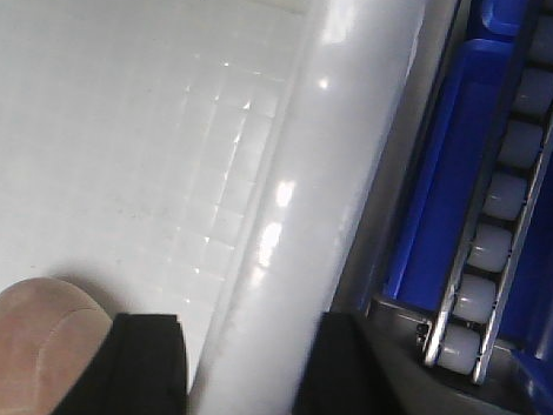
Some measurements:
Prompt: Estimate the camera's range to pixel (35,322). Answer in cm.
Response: Roughly 26.9 centimeters from the viewpoint.

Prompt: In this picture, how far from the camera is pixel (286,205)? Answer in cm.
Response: I'd say 8.9 centimeters.

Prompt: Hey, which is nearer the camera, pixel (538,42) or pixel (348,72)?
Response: Should be pixel (348,72).

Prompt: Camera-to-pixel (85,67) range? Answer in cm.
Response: The depth is 32.4 centimeters.

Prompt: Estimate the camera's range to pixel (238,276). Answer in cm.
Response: Estimated at 9.1 centimeters.

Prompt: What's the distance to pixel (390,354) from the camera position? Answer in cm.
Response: I'd estimate 9.8 centimeters.

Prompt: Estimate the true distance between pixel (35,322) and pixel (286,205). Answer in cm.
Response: Just about 22.0 centimeters.

